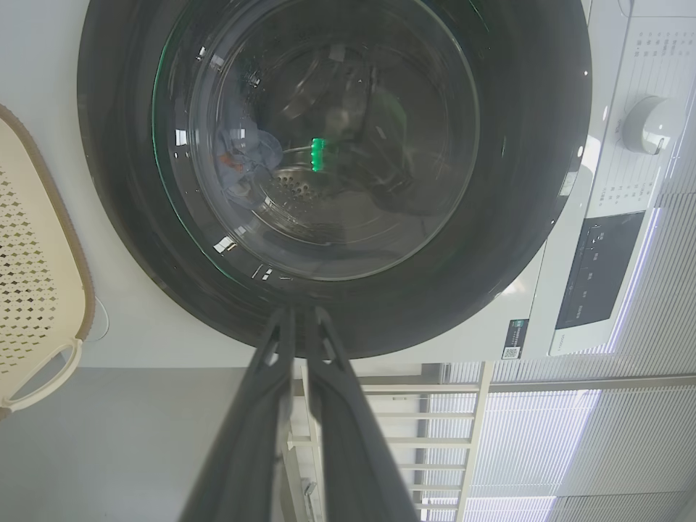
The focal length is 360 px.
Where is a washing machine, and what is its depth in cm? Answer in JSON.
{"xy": [385, 160], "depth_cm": 41.1}
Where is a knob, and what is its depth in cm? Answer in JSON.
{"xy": [652, 125], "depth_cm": 36.3}
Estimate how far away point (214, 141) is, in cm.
42.0
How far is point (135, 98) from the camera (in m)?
0.367
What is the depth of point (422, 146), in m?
0.394
